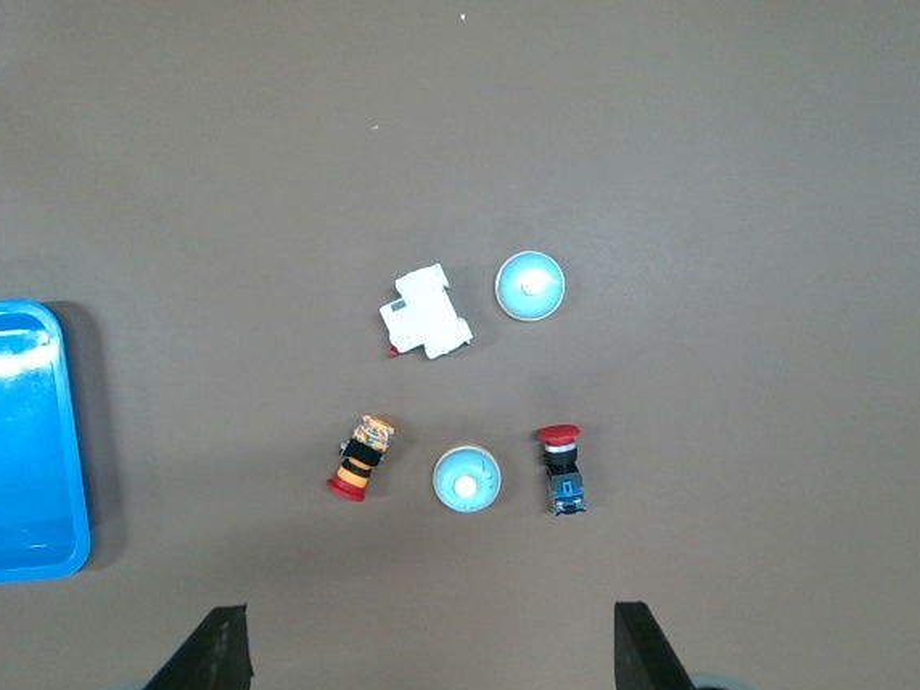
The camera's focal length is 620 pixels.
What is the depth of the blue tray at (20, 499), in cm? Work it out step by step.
Physical size ≈ 26.2 cm
Edges: (21, 301), (21, 579)
Size in the image = 579 − 301 = 278 px
Depth = focal length × physical size / size in the image = 620 × 26.2 / 278 = 58.4 cm
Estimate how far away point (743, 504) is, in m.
0.601
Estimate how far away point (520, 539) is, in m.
0.607
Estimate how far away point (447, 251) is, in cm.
58.5
